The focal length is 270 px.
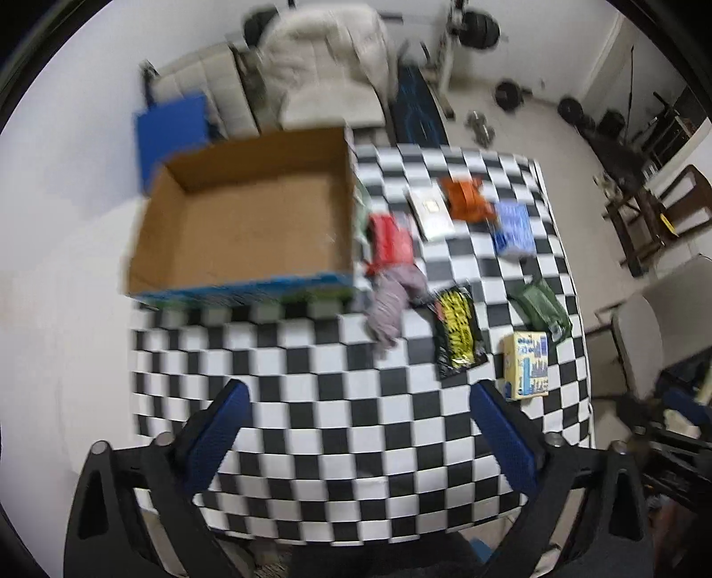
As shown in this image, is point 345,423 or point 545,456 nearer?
point 545,456

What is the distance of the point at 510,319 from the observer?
380mm

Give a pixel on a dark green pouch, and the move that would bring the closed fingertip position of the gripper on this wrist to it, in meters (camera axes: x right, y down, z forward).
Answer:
(540, 306), offset (0.284, -0.026, 0.225)

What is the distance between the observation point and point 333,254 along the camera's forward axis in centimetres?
40.0

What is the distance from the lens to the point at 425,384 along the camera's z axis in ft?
1.174

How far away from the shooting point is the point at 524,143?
1.432 metres

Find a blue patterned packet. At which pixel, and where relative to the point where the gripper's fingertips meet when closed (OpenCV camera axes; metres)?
[513, 229], offset (0.258, -0.153, 0.256)

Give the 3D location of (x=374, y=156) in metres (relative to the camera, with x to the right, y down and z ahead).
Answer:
(0.030, -0.273, 0.463)

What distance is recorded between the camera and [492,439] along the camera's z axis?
90mm

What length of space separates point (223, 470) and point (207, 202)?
46.3cm

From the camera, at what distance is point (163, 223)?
0.370 m

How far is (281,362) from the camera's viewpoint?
1.201 ft

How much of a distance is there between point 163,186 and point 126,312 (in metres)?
0.249

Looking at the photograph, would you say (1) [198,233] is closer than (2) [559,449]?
No

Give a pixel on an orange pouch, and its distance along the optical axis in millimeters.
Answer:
[467, 200], 392 millimeters

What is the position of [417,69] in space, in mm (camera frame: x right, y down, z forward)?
(404, -1578, 1326)

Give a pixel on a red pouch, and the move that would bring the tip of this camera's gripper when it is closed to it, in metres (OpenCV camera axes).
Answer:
[389, 240], offset (0.045, -0.121, 0.251)

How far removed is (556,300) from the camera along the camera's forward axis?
346 mm

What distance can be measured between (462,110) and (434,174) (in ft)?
5.403

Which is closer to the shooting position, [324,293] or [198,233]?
[324,293]

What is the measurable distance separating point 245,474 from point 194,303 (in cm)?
26.5

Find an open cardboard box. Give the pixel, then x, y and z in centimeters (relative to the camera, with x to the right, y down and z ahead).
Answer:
(249,231), at (-17.7, -11.3, 41.2)

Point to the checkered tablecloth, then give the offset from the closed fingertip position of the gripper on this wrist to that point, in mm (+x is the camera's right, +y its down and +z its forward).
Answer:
[311,400], offset (-64, 102, 222)
